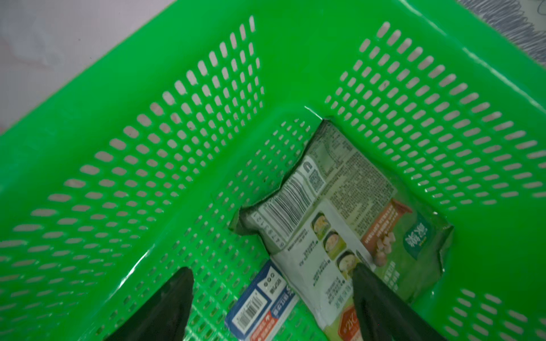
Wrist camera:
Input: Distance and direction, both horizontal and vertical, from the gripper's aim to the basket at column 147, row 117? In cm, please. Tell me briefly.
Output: Jog 6.6 cm left and 6.4 cm up.
